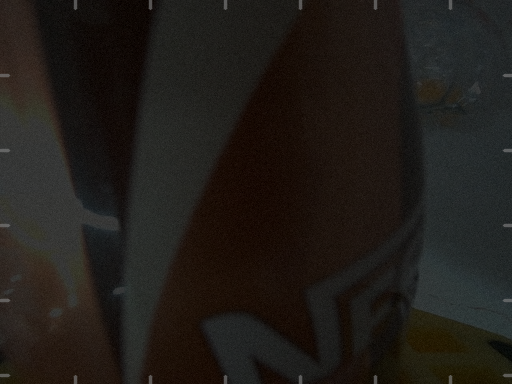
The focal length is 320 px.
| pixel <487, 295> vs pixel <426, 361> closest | pixel <426, 361> |
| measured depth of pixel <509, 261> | 16.9 cm |
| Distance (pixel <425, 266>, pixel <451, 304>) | 2.4 cm |
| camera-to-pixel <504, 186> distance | 17.6 cm |
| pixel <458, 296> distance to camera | 17.6 cm |
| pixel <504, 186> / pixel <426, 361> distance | 16.6 cm |
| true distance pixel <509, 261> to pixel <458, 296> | 3.3 cm |
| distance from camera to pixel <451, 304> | 17.7 cm |
